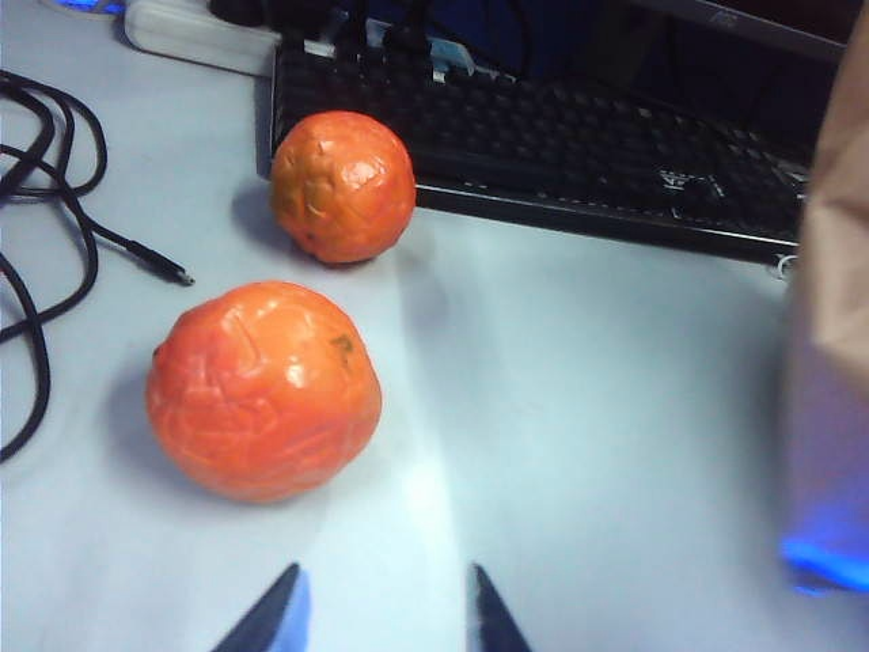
What forward distance along the gripper's axis separates the fingertips from the white power strip at <204, 33> (cm)?
41.1 centimeters.

How far must I push the gripper forward so the fingertips line up with the black keyboard at <570, 135> (cm)?
41.1 centimeters.

Tell me which way, left or right, the TCP should go for the black keyboard at <570, 135>.
Right.

The white power strip at <204, 33> is on the left or the right of the end effector?
Left.

